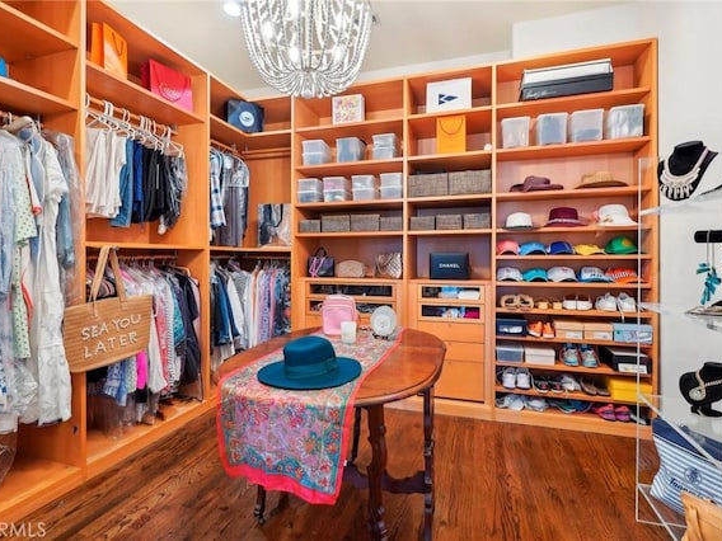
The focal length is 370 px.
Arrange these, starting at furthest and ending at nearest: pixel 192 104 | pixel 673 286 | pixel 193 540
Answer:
pixel 192 104 → pixel 673 286 → pixel 193 540

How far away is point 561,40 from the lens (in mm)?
2564

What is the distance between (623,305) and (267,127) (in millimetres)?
3177

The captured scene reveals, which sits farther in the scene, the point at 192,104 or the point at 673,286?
the point at 192,104

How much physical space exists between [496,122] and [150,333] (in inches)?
102

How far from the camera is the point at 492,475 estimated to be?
6.18 ft

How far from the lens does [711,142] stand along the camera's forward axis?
178 cm

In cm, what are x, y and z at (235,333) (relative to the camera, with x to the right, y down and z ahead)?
(-94, 47, 273)

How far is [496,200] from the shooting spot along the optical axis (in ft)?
8.54

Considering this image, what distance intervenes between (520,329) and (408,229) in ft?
3.37

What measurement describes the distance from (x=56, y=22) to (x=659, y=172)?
2870mm

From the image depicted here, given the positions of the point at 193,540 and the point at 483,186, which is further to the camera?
the point at 483,186

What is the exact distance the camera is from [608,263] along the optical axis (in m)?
2.59

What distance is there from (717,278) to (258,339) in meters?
2.65

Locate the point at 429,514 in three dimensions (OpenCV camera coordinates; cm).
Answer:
(25, 91, 137)

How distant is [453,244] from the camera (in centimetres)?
296

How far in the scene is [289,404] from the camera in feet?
3.30

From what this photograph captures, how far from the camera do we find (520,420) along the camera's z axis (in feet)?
8.15

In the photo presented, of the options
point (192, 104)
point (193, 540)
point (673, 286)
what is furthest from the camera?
point (192, 104)

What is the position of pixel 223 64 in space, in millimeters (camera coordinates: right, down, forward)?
(-1180, -1762, 3104)

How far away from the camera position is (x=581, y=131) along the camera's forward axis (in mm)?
2427

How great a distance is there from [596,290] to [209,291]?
2.69m

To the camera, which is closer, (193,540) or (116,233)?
(193,540)
